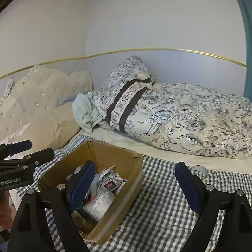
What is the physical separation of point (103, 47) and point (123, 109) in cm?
129.1

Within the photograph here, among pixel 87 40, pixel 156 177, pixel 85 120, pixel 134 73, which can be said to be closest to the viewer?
pixel 156 177

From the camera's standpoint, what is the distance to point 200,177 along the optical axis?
389 mm

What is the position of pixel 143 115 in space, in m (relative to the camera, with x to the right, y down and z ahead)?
(0.085, -0.052, 0.579)

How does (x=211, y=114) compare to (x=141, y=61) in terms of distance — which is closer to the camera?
(x=211, y=114)

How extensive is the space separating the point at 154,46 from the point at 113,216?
1.390 metres

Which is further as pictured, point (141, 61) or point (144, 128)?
point (141, 61)

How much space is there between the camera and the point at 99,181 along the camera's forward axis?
35.0 cm

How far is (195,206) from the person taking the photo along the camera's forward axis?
67 mm

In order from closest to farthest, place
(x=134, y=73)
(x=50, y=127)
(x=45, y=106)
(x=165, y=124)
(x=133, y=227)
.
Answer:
(x=133, y=227) < (x=165, y=124) < (x=50, y=127) < (x=134, y=73) < (x=45, y=106)

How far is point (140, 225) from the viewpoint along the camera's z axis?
0.260m

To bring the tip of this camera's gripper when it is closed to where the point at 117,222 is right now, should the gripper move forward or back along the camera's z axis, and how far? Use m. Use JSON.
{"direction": "forward", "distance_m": 0.107}

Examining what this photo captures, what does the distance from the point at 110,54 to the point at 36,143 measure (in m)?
1.363

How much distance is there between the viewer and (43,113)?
111.0cm

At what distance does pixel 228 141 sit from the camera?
42.2cm

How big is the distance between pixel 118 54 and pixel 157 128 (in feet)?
3.960

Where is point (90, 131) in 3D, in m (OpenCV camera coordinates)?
(-0.235, 0.037, 0.770)

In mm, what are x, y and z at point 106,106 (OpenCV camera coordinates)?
(-112, -108, 665)

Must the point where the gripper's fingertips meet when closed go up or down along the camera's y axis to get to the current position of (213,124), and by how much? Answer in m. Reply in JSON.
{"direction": "up", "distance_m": 0.051}

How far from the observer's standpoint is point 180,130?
1.685ft

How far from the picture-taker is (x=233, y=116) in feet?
1.598

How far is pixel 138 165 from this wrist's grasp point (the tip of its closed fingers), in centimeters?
20.2

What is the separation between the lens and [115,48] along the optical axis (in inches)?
50.86

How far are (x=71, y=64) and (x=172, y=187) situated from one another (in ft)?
5.819

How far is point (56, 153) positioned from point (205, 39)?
1.511 m

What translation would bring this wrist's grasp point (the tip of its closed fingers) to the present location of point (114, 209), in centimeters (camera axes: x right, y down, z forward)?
(-4.1, 13.9, 8.6)
